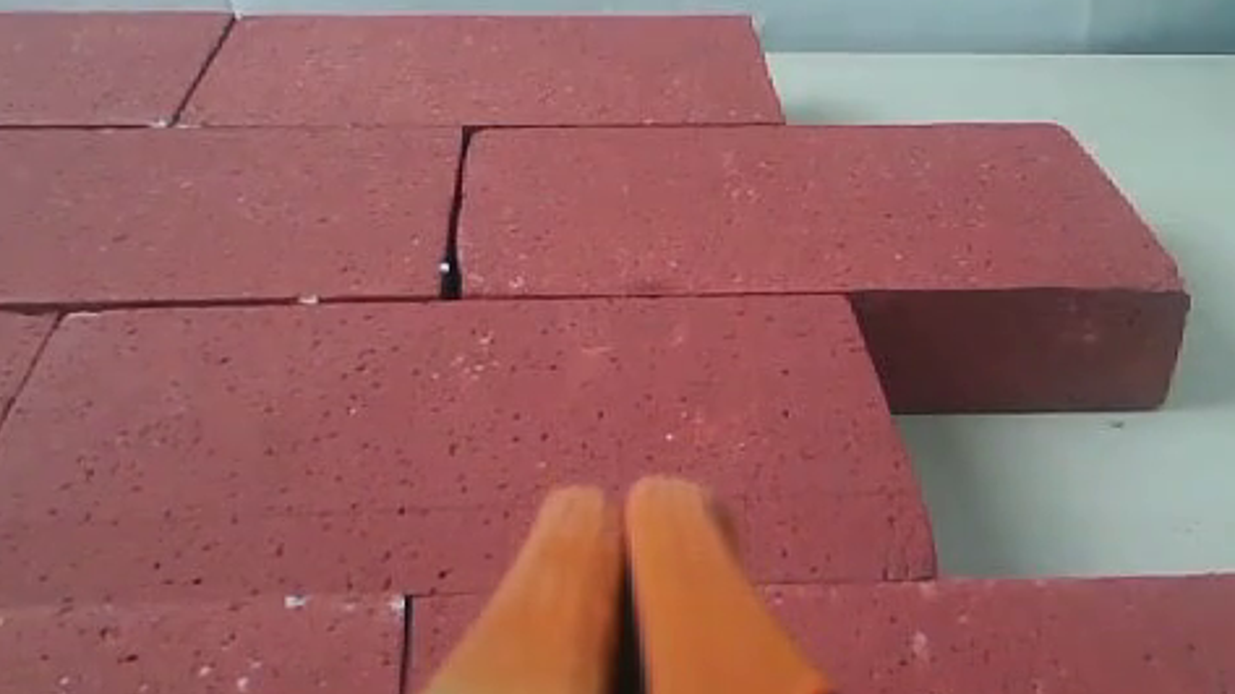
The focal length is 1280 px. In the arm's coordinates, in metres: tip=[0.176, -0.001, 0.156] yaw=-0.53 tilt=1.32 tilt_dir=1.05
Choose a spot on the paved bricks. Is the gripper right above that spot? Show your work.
Paved bricks: at (434, 410)
Spot straight below the gripper: below the image
Offset right in the image: about -0.053 m
Offset up in the image: about 0.180 m
Image right, in the arm's axes = (cos(yaw), sin(yaw)) = (cos(-0.53), sin(-0.53)) = (0.863, -0.506)
Image up, in the arm's axes = (-sin(yaw), cos(yaw)) = (0.506, 0.863)
Move = offset right * image right + offset up * image up = -0.053 * (0.863, -0.506) + 0.180 * (0.506, 0.863) = (0.045, 0.182) m
Goal = tip + move = (0.176, -0.001) + (0.045, 0.182) = (0.221, 0.181) m
Length of the move = sqrt(0.045^2 + 0.182^2) = 0.187 m
Lined up (within 0.02 m)? 0.187 >= 0.02, so no
